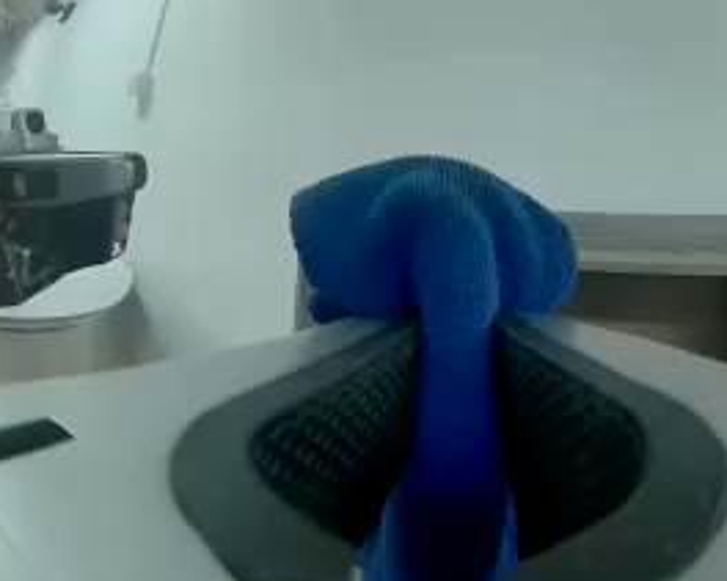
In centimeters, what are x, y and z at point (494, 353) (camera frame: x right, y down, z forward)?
(3.2, 1.7, 10.6)

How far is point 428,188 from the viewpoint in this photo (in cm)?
9.6

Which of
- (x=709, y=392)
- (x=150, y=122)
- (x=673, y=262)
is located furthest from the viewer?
(x=150, y=122)

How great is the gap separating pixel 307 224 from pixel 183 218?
1179mm

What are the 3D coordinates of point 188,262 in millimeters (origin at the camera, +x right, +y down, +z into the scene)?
(-470, -54, 1165)

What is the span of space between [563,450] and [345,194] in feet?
0.259

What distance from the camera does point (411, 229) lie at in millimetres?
100

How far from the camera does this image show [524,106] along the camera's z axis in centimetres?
57.0

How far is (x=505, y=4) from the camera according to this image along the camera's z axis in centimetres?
56.0

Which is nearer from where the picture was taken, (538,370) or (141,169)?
(538,370)

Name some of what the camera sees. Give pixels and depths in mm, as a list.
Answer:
- cloth [436, 389]: 111 mm

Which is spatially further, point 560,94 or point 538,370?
point 560,94

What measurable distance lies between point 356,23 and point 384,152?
309mm

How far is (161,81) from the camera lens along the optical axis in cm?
129.1

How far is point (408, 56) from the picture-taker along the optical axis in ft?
2.268

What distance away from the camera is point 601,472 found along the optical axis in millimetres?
76

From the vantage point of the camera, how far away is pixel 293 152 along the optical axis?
0.892 metres

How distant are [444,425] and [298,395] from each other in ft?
0.158
